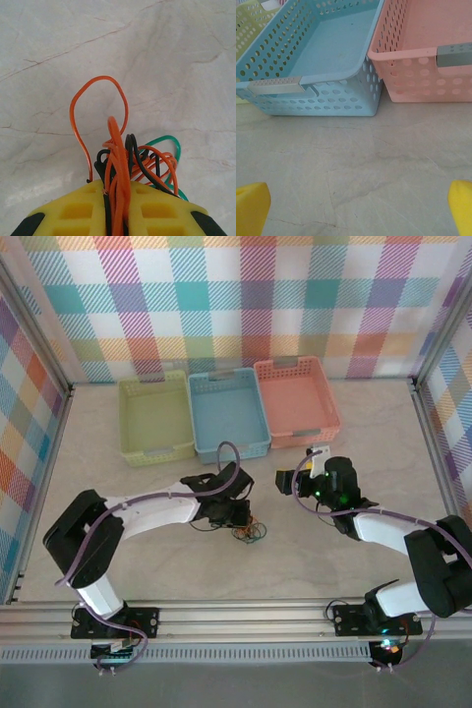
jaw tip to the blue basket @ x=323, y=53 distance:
322 millimeters
